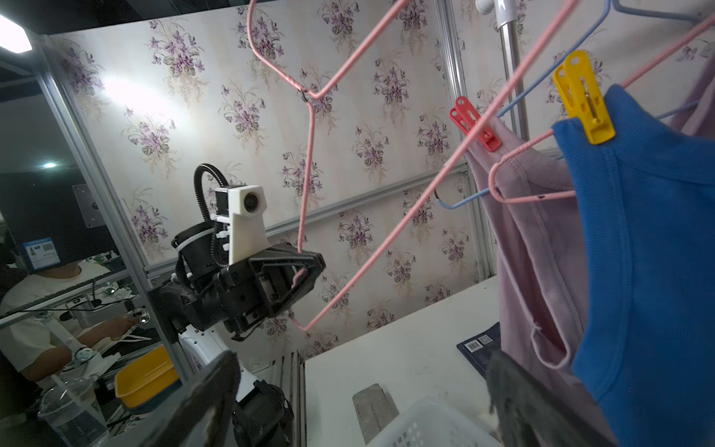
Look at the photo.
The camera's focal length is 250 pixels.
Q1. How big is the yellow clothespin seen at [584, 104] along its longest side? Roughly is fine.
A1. Roughly 55 millimetres at its longest.

